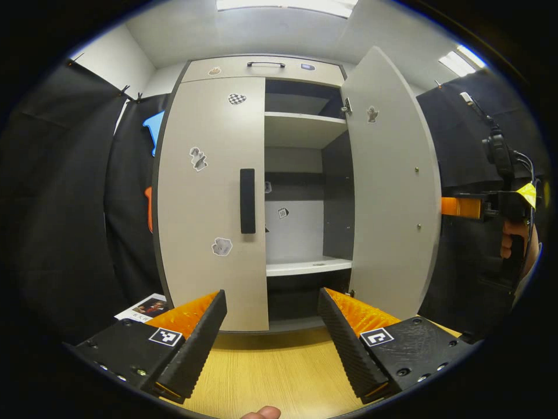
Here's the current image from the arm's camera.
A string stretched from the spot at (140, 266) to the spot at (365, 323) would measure 98 centimetres.
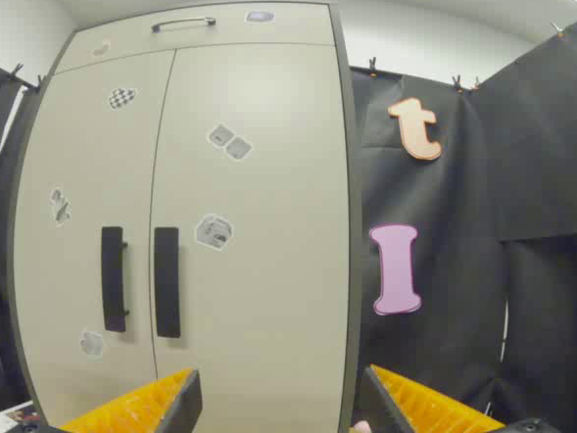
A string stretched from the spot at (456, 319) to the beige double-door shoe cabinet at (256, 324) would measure 86 centimetres.
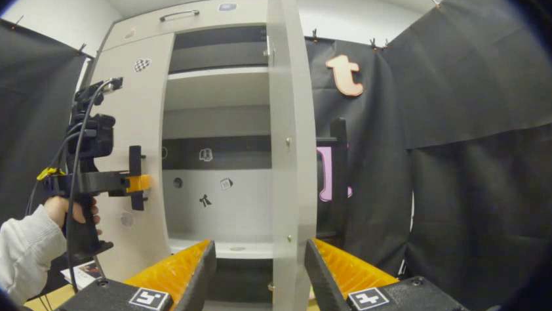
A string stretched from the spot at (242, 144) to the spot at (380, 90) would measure 85 centimetres.
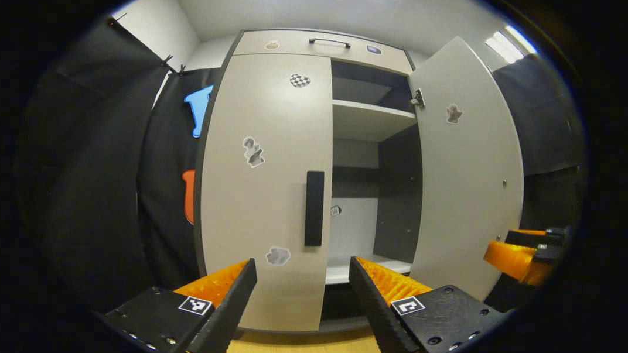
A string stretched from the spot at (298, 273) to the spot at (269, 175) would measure 22 centimetres.
